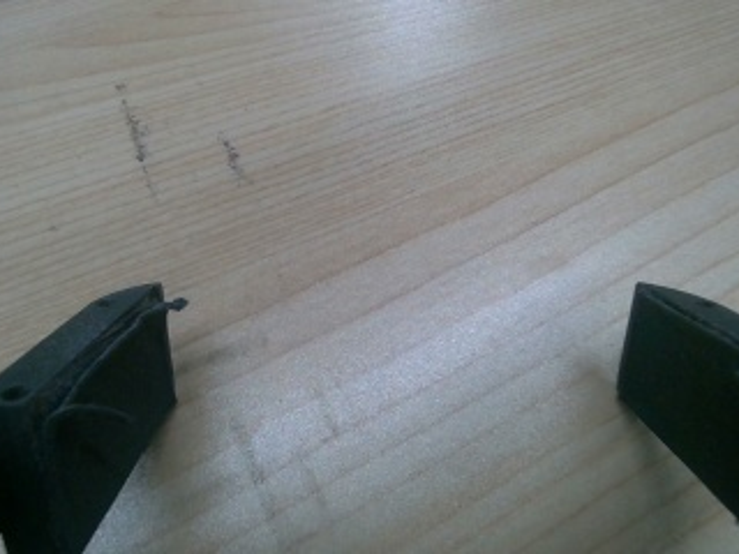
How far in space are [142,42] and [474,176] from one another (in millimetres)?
104

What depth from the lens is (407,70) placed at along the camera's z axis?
0.142 metres

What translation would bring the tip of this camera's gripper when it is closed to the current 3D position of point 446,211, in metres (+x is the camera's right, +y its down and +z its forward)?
(0.015, -0.023, 0.007)

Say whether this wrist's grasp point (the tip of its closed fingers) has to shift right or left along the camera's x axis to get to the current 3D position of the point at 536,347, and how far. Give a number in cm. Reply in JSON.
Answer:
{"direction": "right", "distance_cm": 3.1}

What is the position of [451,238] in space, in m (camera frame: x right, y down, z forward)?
(0.019, -0.009, 0.117)

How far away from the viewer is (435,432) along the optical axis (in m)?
0.097

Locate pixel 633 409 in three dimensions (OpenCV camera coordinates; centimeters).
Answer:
(5.0, 2.5, 9.8)

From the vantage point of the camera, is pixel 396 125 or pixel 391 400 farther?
pixel 396 125

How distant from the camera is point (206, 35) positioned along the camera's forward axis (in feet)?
0.476

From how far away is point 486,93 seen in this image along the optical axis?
139 mm

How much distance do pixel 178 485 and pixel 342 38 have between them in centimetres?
12.6

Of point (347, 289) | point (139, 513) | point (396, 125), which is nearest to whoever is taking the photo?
point (139, 513)

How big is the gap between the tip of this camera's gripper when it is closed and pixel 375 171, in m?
0.035

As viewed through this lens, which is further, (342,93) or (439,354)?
(342,93)

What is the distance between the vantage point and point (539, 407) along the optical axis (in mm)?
100

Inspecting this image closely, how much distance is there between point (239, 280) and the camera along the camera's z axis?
4.31 inches

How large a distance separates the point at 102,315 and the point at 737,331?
9.1 cm

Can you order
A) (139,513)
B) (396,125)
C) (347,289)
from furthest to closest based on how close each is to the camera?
(396,125), (347,289), (139,513)

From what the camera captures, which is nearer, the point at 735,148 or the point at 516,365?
the point at 516,365

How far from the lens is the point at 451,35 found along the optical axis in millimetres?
149

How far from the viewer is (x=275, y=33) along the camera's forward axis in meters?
0.147

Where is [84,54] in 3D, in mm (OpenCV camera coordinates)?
(-83, -65, 140)

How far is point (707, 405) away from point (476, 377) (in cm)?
3.9

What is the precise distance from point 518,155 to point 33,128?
0.126 meters

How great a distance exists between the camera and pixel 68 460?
2.32 inches

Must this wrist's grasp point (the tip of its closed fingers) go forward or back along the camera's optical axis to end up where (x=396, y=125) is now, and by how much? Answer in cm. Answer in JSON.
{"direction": "forward", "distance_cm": 1.8}

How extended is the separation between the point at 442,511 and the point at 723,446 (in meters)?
0.045
